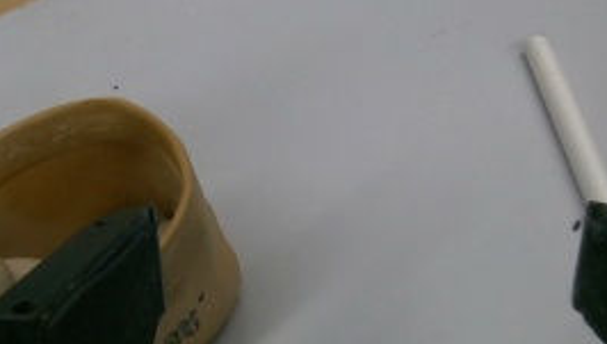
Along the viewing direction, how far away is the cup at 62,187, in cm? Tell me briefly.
The cup at 62,187 appears at a camera distance of 17.2 cm.
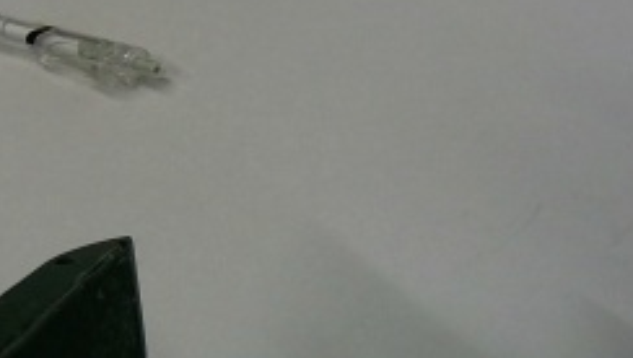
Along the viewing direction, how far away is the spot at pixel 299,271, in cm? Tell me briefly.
The spot at pixel 299,271 appears at a camera distance of 14.0 cm.
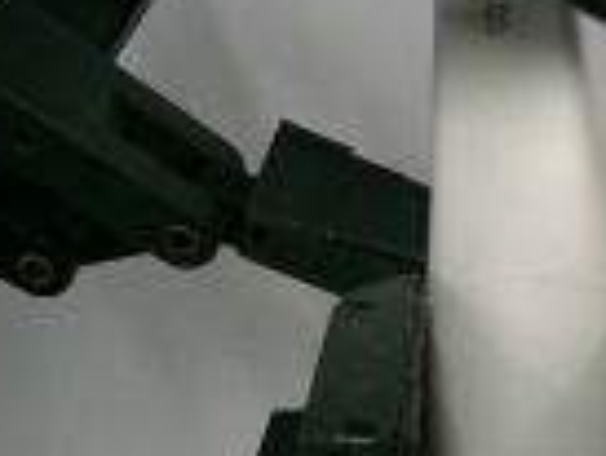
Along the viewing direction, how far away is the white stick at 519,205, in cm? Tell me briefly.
The white stick at 519,205 appears at a camera distance of 8.6 cm.
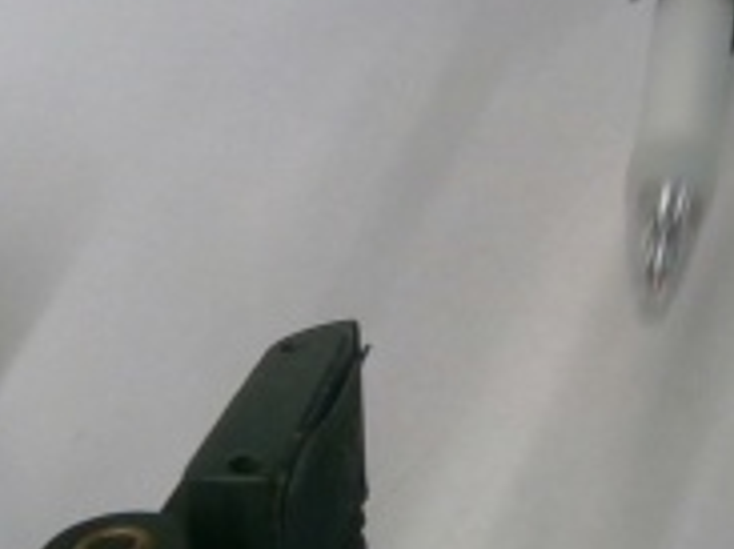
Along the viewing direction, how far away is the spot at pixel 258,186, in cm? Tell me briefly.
The spot at pixel 258,186 appears at a camera distance of 21.9 cm.
